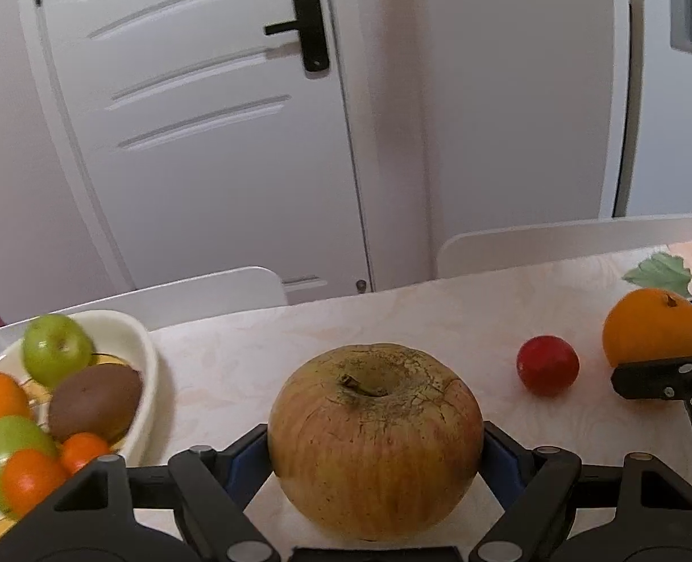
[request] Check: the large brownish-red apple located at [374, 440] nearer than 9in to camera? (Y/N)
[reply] Y
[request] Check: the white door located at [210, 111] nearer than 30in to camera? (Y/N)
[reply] N
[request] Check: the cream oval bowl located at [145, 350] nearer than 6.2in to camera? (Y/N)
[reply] N
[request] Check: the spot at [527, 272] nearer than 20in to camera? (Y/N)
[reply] Y
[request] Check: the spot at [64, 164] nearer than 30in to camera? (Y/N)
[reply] N
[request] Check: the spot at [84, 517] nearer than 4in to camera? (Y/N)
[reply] Y
